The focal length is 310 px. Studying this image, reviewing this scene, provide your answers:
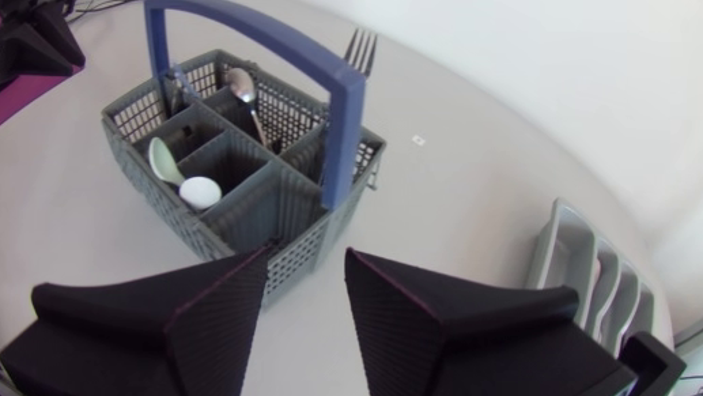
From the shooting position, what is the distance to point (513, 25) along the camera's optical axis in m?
0.47

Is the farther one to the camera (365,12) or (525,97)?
(365,12)

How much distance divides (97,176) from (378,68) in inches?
19.74

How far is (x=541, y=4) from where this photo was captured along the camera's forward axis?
408 mm

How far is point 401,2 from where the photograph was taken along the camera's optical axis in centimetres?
57.3

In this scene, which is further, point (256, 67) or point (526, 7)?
point (526, 7)

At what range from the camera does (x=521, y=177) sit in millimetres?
449

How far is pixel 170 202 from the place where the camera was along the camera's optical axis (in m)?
0.19

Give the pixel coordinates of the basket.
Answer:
(294, 240)

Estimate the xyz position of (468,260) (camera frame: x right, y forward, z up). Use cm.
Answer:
(13.8, 34.0, -7.4)

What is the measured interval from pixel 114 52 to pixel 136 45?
0.05 metres

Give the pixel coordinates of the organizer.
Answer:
[574, 266]

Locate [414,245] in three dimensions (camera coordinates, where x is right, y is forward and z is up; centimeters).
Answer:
(7.0, 33.7, -5.3)

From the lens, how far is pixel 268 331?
25.1 cm

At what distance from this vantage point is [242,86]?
0.27 meters

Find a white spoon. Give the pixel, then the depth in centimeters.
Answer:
[200,191], 17.9 centimeters

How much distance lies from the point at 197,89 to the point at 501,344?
1.151ft

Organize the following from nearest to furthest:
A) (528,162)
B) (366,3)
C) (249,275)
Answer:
(249,275), (528,162), (366,3)

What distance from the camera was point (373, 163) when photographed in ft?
0.80

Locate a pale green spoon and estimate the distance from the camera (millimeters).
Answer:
(163,161), 184 millimeters

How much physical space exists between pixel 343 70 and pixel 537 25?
1.769 ft
